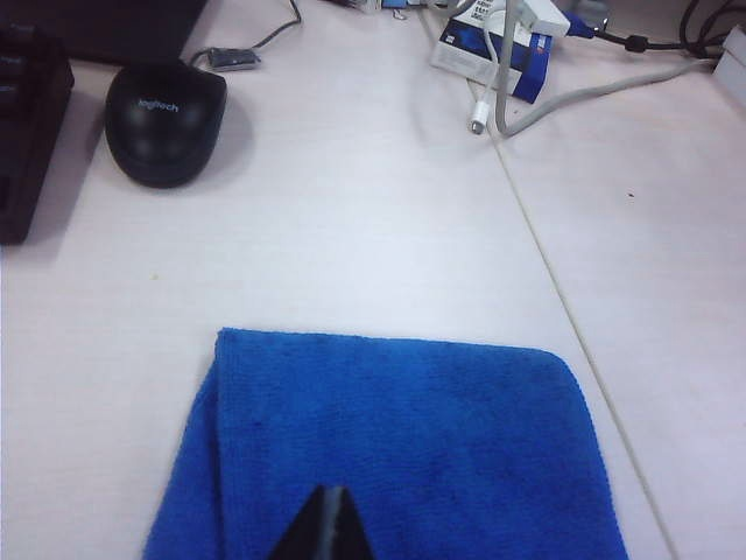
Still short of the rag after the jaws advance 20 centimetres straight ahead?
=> no
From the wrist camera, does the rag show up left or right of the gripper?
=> right
